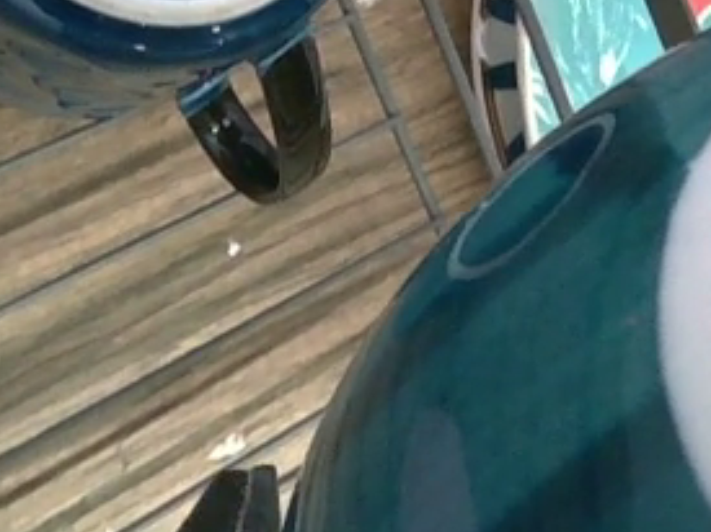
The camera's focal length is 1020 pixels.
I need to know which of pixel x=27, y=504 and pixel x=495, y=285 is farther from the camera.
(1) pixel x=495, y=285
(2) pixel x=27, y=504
(2)
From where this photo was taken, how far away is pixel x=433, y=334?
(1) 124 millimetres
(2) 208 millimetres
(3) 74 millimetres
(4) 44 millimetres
(3)
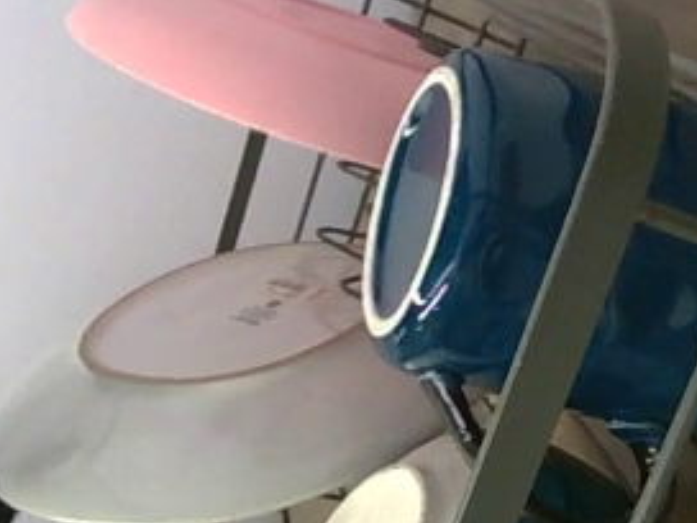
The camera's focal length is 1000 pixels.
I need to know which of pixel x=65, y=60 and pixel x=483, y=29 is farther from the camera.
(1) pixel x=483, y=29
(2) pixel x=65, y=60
(2)
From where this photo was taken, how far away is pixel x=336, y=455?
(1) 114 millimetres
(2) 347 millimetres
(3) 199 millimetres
(2)
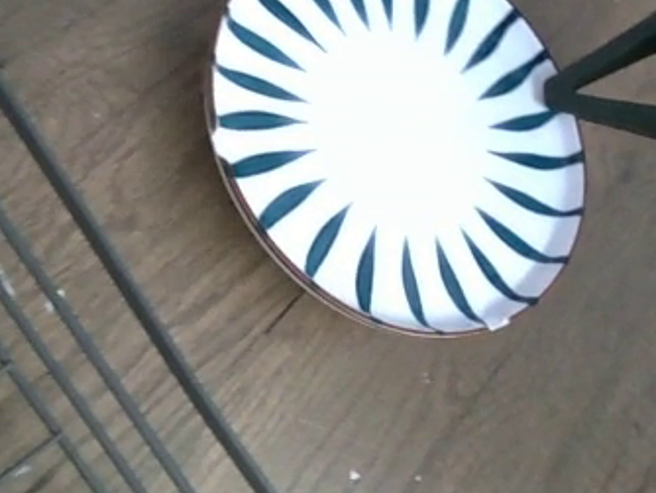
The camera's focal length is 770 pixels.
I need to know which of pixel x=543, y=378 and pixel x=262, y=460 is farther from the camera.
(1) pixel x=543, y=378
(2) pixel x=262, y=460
(1)
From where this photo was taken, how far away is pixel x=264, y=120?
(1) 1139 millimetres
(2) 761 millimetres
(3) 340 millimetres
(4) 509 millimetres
(3)
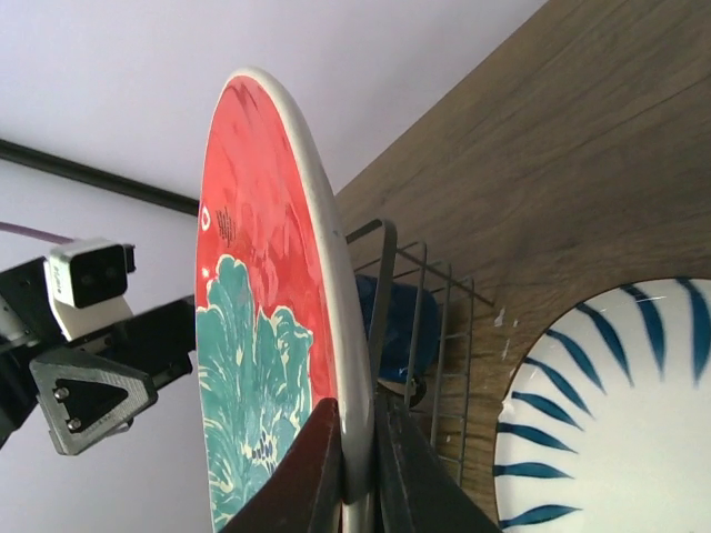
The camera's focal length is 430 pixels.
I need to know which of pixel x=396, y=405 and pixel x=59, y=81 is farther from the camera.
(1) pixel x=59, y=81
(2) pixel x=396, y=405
(1)
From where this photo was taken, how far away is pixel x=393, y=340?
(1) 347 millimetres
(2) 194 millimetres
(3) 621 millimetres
(1)
